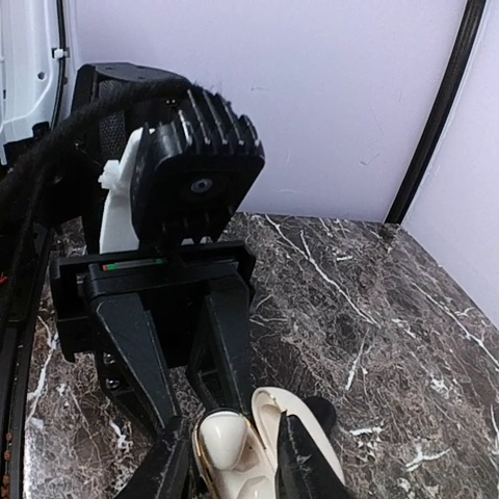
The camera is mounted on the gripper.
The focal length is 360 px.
how far till the fingertips are even with the earbud located at x=222, y=430
Answer in millimetres.
Still 10 mm.
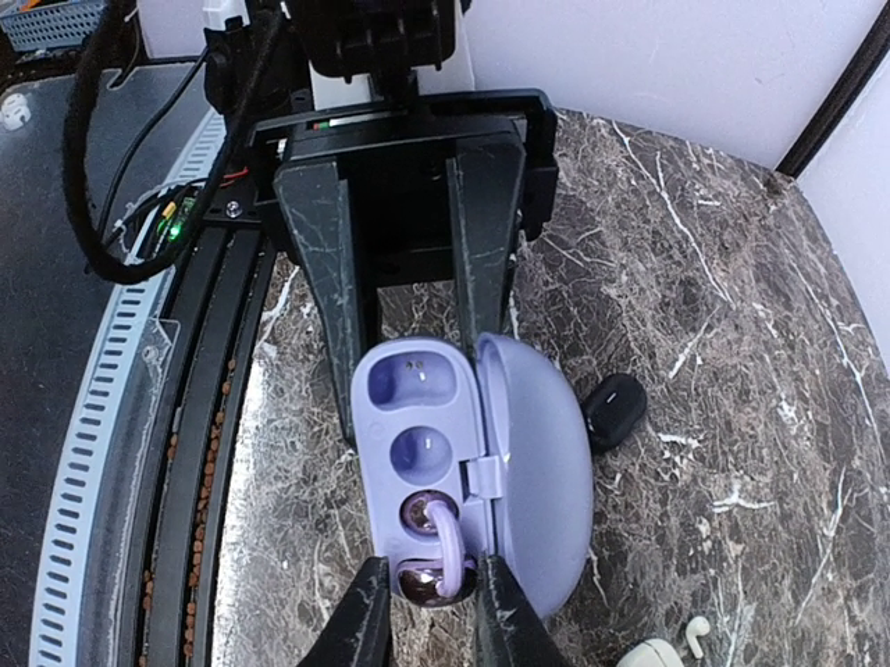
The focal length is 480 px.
how far till the fingertips are even with the purple charging case located at x=492, y=438
Answer in millimetres.
Still 15 mm.
